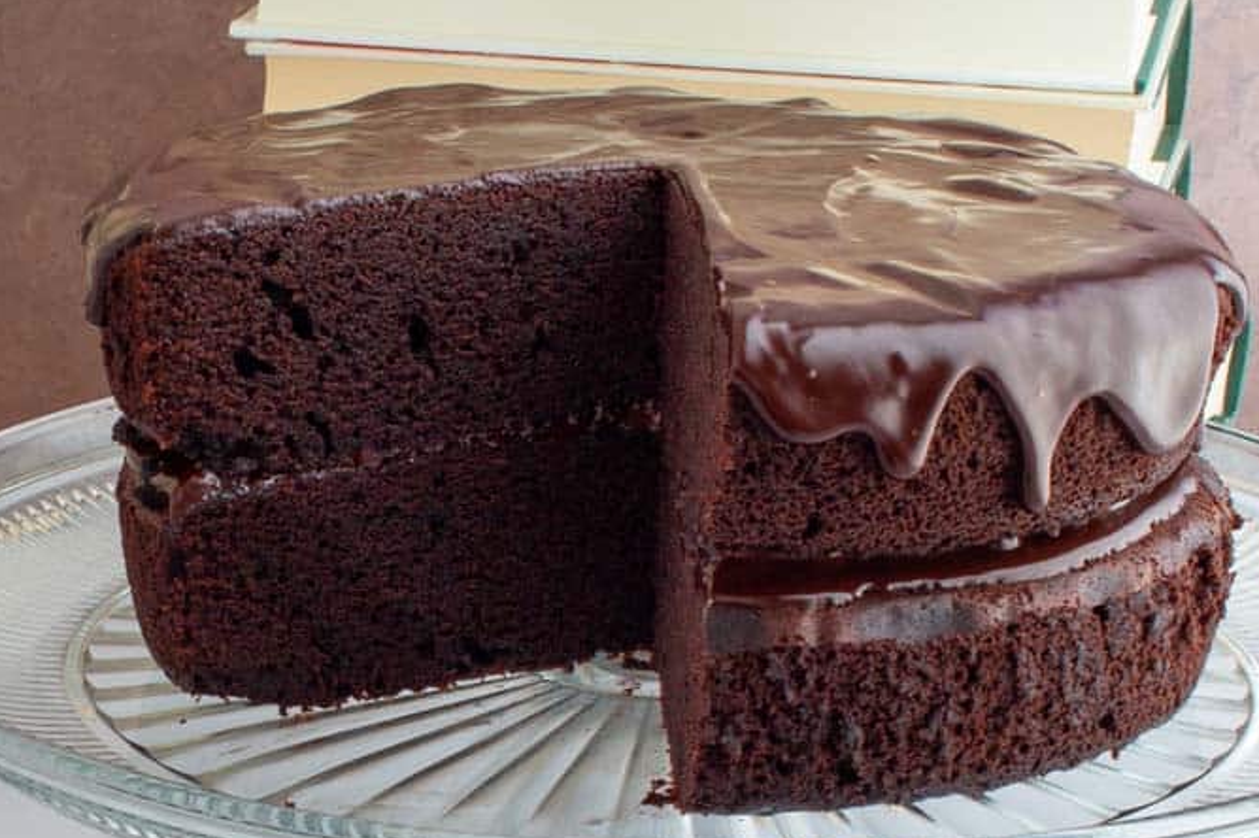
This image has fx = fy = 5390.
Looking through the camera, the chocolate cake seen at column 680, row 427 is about 103.4 cm away.
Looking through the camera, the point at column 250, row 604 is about 104.7 cm away.
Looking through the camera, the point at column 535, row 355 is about 106.4 cm away.
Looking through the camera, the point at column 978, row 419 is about 94.8 cm away.
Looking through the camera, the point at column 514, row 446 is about 107.7 cm away.
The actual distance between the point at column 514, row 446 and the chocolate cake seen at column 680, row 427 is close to 5.2 cm.
